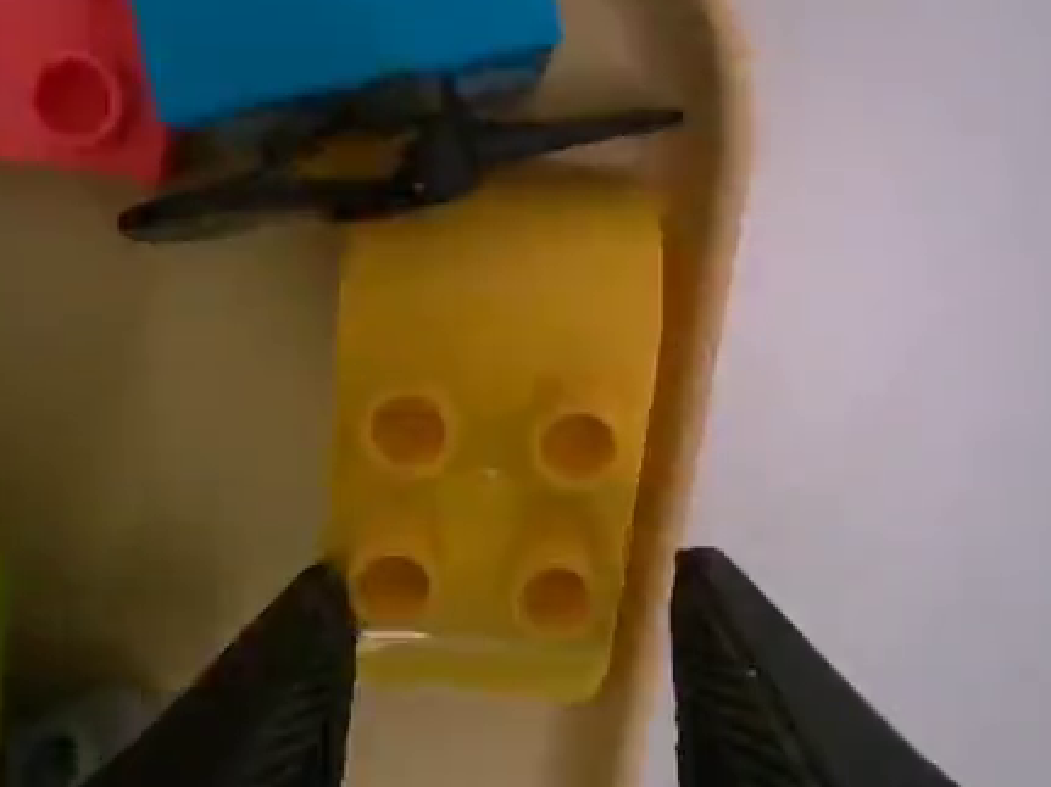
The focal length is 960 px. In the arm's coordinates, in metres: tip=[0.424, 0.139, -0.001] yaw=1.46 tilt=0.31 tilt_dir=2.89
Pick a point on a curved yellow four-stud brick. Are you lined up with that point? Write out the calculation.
Curved yellow four-stud brick: at (498, 403)
Spot straight below the gripper: (518, 606)
Gap right in the image ≈ -0.001 m
Gap up in the image ≈ 0.021 m
Image right, in the arm's axes = (cos(yaw), sin(yaw)) = (cos(1.46), sin(1.46)) = (0.111, 0.994)
Image up, in the arm's axes = (-sin(yaw), cos(yaw)) = (-0.994, 0.111)
Move = gap right · image right + gap up · image up = -0.001 · (0.111, 0.994) + 0.021 · (-0.994, 0.111) = (-0.021, 0.001) m
New position = tip + move = (0.424, 0.139) + (-0.021, 0.001) = (0.403, 0.140) m
Length of the move = √((-0.021)² + 0.001²) = 0.021 m
Lined up (within 0.02 m)? 0.021 ≥ 0.02, so no
